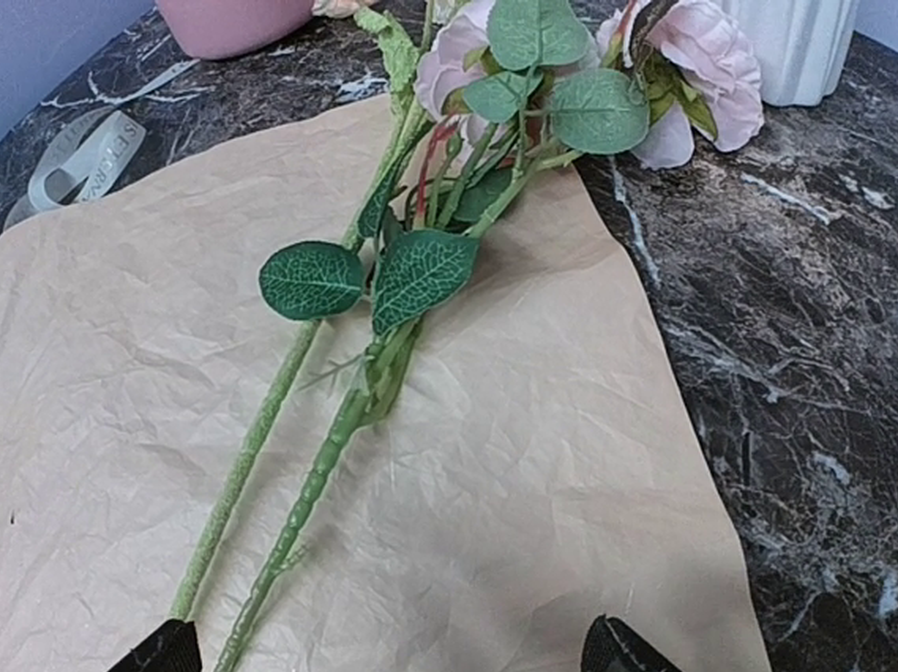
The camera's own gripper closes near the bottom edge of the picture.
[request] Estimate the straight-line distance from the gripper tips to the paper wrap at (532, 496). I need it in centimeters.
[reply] The Euclidean distance from the gripper fingertips to the paper wrap at (532, 496) is 7.2 centimeters.
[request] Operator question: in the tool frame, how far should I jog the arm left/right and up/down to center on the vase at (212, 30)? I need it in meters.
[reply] In gripper coordinates, pointing the fingers straight at the vase at (212, 30) calls for a shift of 0.117 meters to the left and 0.168 meters up.
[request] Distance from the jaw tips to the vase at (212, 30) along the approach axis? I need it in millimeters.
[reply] The forward distance from the fingertips along the tool axis to the vase at (212, 30) is 297 millimeters.
